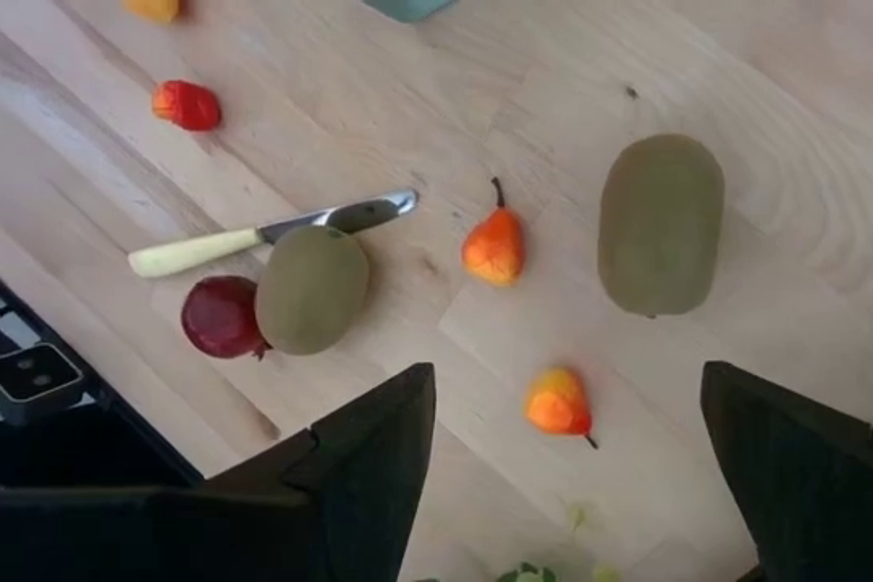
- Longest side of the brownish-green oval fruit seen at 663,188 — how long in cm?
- 6.9 cm
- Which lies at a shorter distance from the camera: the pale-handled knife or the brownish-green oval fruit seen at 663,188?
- the brownish-green oval fruit
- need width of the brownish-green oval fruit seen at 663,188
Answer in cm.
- 4.3 cm
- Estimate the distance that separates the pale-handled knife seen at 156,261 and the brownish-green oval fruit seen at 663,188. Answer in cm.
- 31.2 cm
